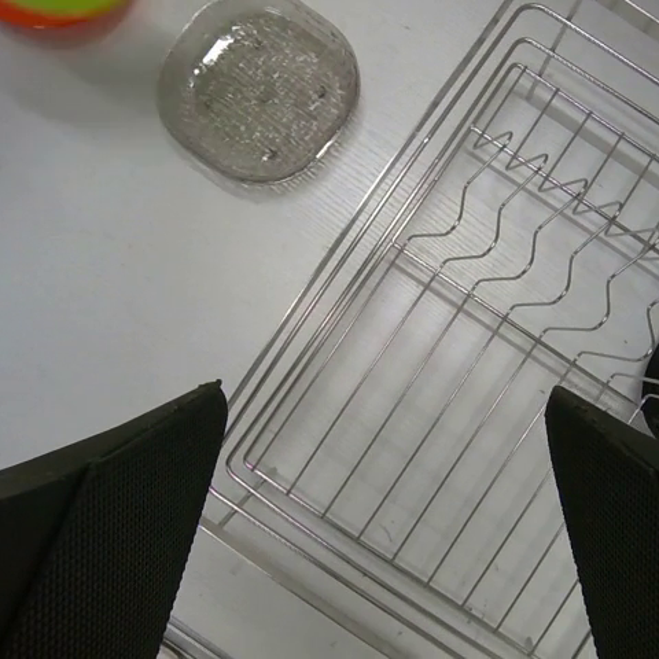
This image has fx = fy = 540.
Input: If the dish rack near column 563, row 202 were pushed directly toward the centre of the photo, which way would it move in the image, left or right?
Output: left
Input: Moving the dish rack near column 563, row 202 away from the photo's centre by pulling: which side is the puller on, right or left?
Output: right
